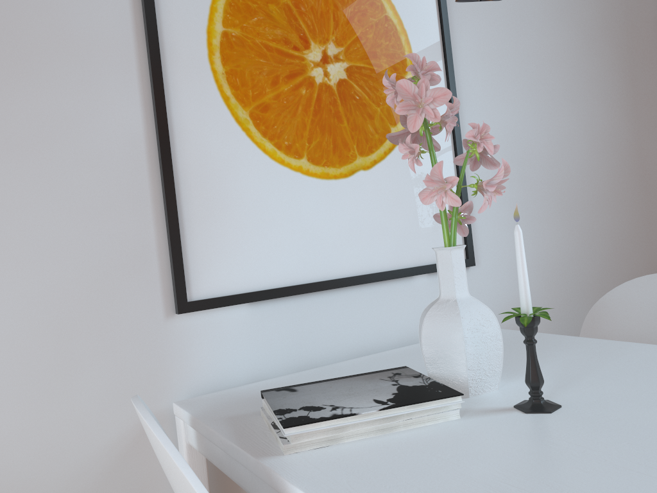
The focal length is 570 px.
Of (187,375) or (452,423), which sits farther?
(187,375)

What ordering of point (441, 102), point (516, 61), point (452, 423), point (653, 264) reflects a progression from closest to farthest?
1. point (452, 423)
2. point (441, 102)
3. point (516, 61)
4. point (653, 264)

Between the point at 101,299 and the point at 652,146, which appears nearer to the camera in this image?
the point at 101,299

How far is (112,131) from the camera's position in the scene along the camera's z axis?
108cm

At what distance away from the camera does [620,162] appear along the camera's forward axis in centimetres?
187

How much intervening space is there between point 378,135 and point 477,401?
0.71 metres

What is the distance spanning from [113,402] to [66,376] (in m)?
0.10

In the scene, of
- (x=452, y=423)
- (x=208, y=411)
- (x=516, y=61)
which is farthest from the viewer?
(x=516, y=61)

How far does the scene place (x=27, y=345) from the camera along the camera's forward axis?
0.99 metres

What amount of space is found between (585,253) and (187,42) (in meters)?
1.33

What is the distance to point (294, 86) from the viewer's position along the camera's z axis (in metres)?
1.27

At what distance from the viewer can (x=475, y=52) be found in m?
1.57

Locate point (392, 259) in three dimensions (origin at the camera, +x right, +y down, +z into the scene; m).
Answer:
(0.20, 0.05, 1.37)

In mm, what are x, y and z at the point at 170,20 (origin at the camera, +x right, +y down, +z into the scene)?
(-281, -437, 1133)

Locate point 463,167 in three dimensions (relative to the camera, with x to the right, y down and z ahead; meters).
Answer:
(0.25, -0.12, 0.95)

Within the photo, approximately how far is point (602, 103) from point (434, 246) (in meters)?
0.87

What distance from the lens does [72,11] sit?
1053mm

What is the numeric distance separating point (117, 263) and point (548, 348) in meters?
0.88

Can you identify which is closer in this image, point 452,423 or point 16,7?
point 452,423

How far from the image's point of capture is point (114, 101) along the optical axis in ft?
3.55

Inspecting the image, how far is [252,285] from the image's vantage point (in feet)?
3.90

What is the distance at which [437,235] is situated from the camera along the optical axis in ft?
4.75

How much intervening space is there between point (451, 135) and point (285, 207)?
53cm
